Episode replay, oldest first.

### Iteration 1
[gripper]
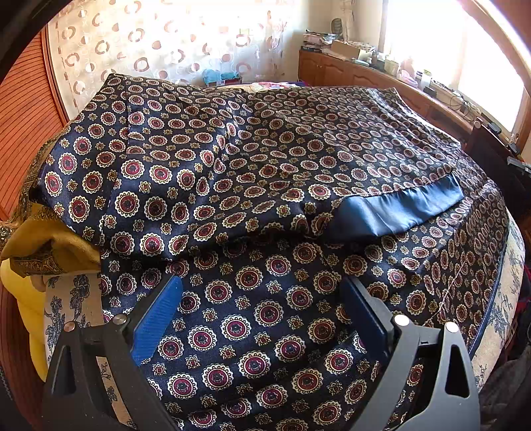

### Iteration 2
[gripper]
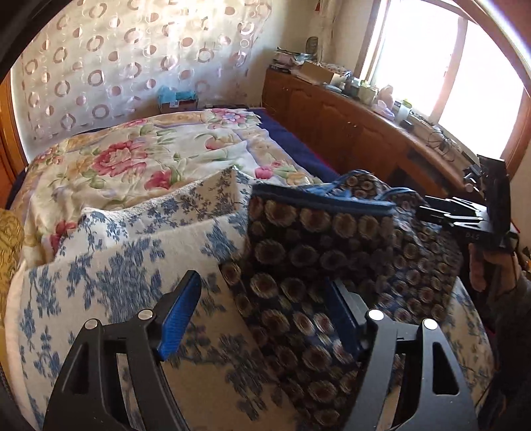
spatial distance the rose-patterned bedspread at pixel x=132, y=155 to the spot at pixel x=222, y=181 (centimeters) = 49
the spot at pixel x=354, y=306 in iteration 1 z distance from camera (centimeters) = 9
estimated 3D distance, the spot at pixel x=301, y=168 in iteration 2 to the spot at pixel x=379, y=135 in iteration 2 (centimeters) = 68
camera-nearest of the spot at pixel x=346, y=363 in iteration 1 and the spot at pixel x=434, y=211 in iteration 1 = spot at pixel x=346, y=363 in iteration 1
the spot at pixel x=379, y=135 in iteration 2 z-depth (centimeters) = 102
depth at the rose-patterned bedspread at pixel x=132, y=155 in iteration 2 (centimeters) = 69
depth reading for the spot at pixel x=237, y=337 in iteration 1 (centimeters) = 10
